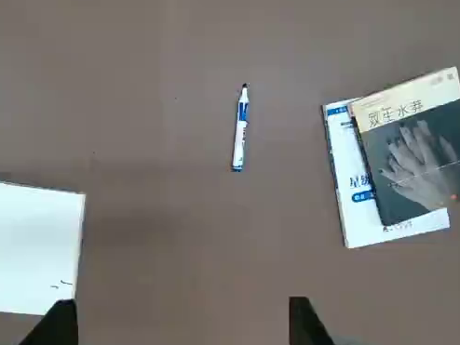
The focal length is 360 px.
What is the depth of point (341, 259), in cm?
60.2
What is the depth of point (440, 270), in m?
0.610
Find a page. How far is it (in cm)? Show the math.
Pixel: (33, 223)
Opposite edges: (26, 312), (37, 189)
Apparent size = sqrt((37 - 26)^2 + (312 - 189)^2) = 123 px
Actual size: about 20.5 cm
Depth = focal length * actual size / apparent size = 360 * 20.5 / 123 = 60.0 cm
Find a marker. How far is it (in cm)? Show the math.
Pixel: (243, 102)
Opposite edges: (237, 171), (245, 83)
Apparent size = sqrt((245 - 237)^2 + (171 - 83)^2) = 88 px
Actual size: about 13.7 cm
Depth = focal length * actual size / apparent size = 360 * 13.7 / 88 = 56.0 cm
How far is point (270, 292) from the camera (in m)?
0.605
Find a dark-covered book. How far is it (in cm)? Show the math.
Pixel: (412, 125)
Opposite edges: (402, 85), (437, 208)
Apparent size = sqrt((437 - 402)^2 + (208 - 85)^2) = 128 px
Actual size: about 20.6 cm
Depth = focal length * actual size / apparent size = 360 * 20.6 / 128 = 57.9 cm
